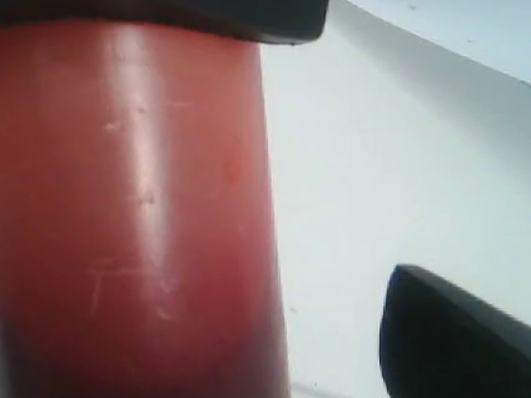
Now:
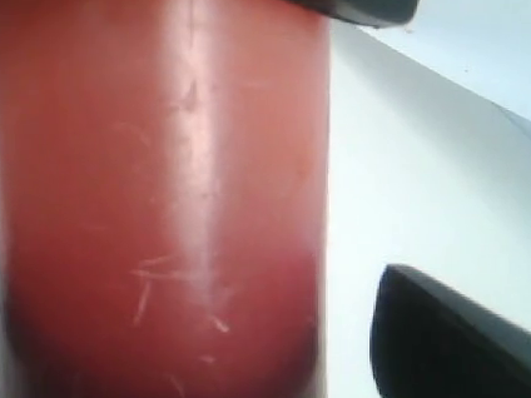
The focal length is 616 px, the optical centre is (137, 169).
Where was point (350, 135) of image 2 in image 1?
[358, 116]
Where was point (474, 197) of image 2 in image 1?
[486, 166]
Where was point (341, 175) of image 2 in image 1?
[350, 157]
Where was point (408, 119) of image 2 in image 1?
[417, 95]
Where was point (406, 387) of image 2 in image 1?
on the gripper
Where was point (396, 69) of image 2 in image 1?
[403, 46]
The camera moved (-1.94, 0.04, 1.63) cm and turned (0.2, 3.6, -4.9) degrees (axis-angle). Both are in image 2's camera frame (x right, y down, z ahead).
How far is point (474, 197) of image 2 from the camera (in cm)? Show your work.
Same point in image 1: (486, 166)
Lens distortion: small
With the camera's turn undone = (486, 166) rotated by (-0.2, -3.6, 4.9) degrees = (436, 195)
Disparity in x = 436 - 474 = -38 px
Pixels from centre = 436 - 137 = 299 px
Depth = (focal length * move right - pixels from centre * move ahead) / disparity = (616 * (-1.94) - 299 * 1.63) / (-38) = (-1195.04 - 487.37) / (-38) = -1682.41 / (-38) = 44.3 cm
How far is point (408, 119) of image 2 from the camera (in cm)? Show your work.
Same point in image 1: (417, 95)
Lens distortion: small
With the camera's turn undone = (417, 95) rotated by (-0.2, -3.6, 4.9) degrees = (376, 121)
Disparity in x = 376 - 408 = -32 px
Pixels from centre = 376 - 137 = 239 px
Depth = (focal length * move right - pixels from centre * move ahead) / disparity = (616 * (-1.94) - 239 * 1.63) / (-32) = (-1195.04 - 389.57) / (-32) = -1584.61 / (-32) = 49.5 cm
